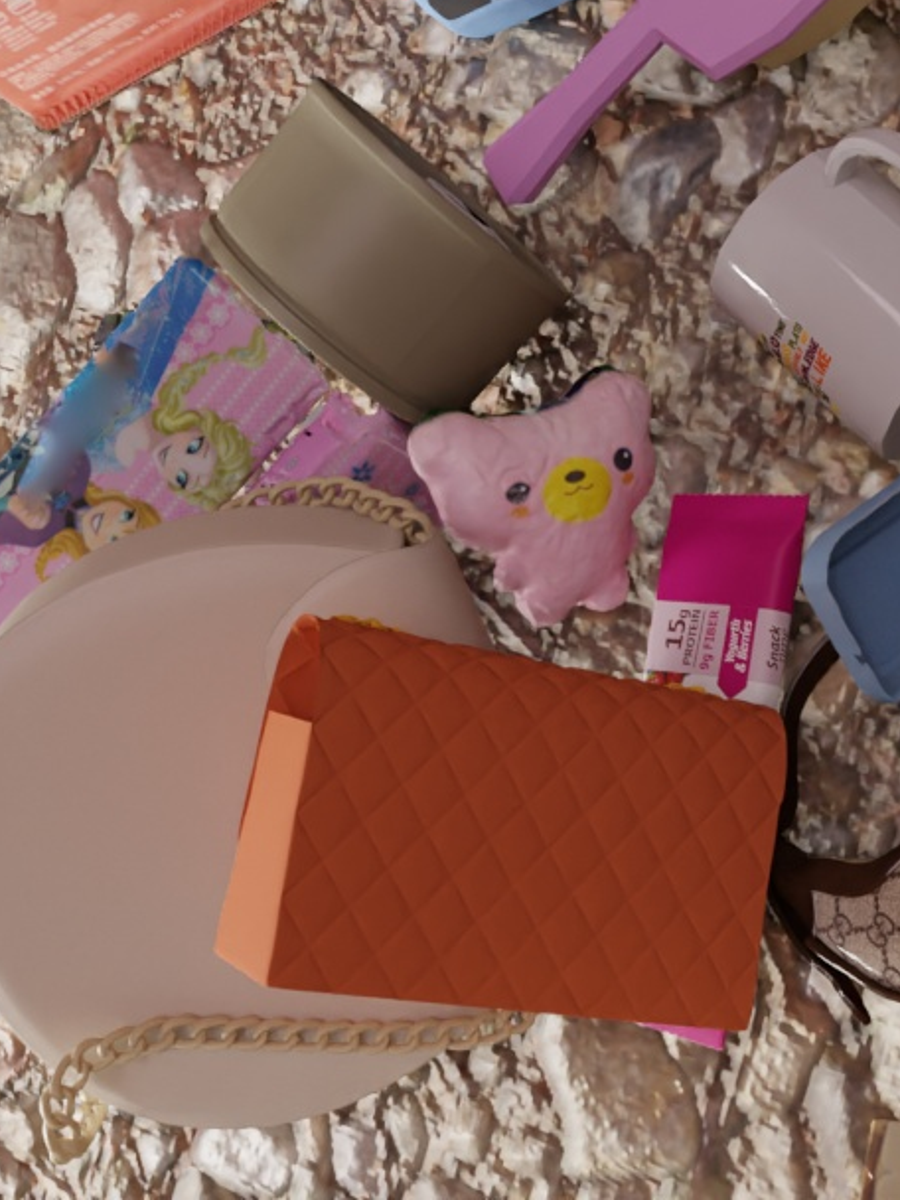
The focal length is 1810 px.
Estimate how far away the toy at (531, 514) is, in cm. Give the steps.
Edges: (592, 371), (592, 610)
Actual span ≈ 9.1 cm
Span in pixels = 610 - 371 = 239 px
Depth = focal length · actual span / span in pixels = 1810 · 9.1 / 239 = 68.9 cm
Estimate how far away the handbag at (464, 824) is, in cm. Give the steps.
Edges: (244, 795), (770, 870)
Actual span ≈ 17.1 cm
Span in pixels = √((770 - 244)² + (870 - 795)²) = 531 px
Depth = focal length · actual span / span in pixels = 1810 · 17.1 / 531 = 58.3 cm
